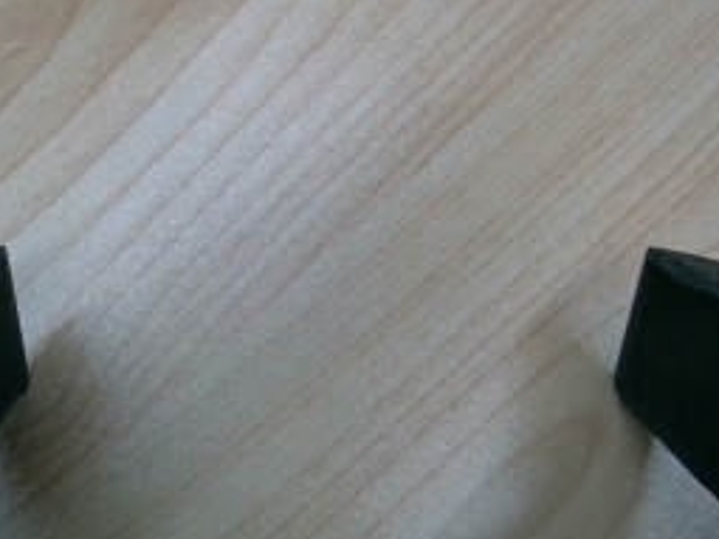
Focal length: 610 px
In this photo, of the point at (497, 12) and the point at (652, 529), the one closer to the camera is the point at (652, 529).
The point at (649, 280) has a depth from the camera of 8.5 cm.
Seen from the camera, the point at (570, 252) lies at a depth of 11.2 cm.
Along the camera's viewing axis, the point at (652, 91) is 12.9 cm out.
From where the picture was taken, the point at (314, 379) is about 9.7 cm away.
